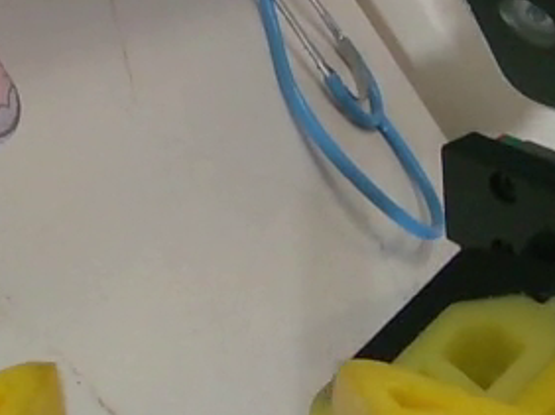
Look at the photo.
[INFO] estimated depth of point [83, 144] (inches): 12.5
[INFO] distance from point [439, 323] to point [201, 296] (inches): 8.3
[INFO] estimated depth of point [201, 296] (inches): 13.2
